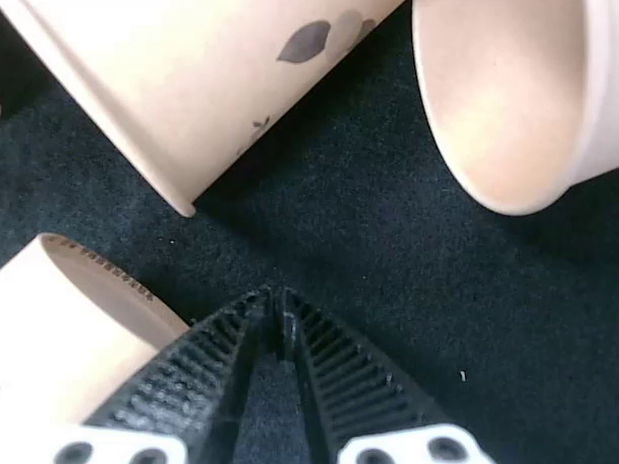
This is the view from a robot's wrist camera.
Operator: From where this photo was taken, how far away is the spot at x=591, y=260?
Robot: 159 millimetres
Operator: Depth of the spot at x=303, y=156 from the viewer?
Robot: 170 millimetres
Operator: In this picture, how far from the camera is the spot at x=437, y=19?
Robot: 149 millimetres
